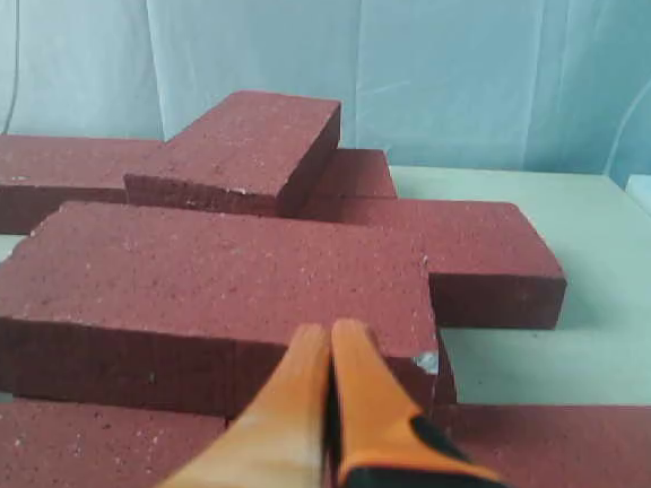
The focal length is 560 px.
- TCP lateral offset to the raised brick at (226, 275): 5.7 centimetres to the left
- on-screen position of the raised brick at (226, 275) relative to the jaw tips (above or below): above
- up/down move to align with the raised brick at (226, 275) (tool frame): 6.4 centimetres down
